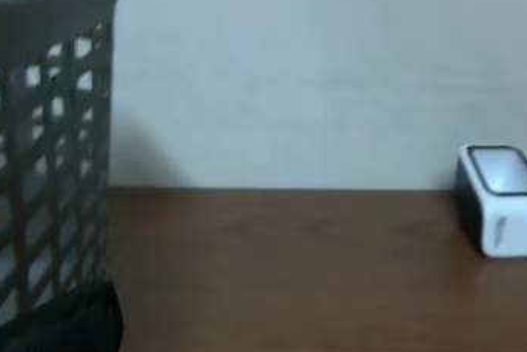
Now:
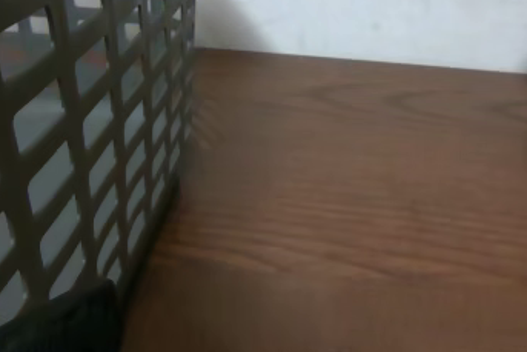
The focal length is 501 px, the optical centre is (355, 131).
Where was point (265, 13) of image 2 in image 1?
[184, 150]
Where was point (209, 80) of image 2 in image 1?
[127, 221]
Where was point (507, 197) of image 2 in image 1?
[419, 321]
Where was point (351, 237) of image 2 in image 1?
out of view
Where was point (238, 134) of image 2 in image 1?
[156, 279]
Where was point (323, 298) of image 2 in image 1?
out of view
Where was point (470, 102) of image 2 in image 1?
[384, 223]
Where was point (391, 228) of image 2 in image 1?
out of view
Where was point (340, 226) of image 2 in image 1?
out of view
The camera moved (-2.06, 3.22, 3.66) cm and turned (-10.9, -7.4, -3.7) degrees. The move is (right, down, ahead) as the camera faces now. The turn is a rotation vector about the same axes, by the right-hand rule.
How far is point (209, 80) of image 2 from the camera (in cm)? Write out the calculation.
In image 1: (127, 221)
Lens distortion: small
Without the rotation = (127, 221) rotated by (10.9, 7.4, 3.7) degrees = (202, 111)
Parallax in y = 111 - 80 = 31 px
Pixels from centre = 111 - 131 = -20 px
Depth = (focal length * move down - pixels from centre * move ahead) / parallax = (501 * 3.22 - (-20) * 3.66) / 31 = (1613.22 - (-73.2)) / 31 = 1686.42 / 31 = 54.4 cm
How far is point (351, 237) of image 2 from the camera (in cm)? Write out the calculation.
In image 1: out of view, so can't triangulate
Depth: about 35.1 cm
